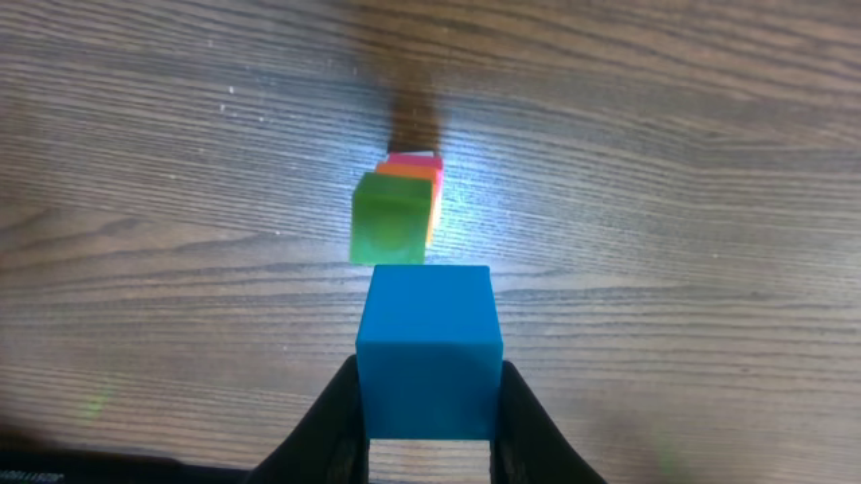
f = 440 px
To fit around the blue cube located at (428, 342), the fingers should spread 2.5 cm.
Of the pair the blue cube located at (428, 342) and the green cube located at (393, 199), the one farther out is the green cube.
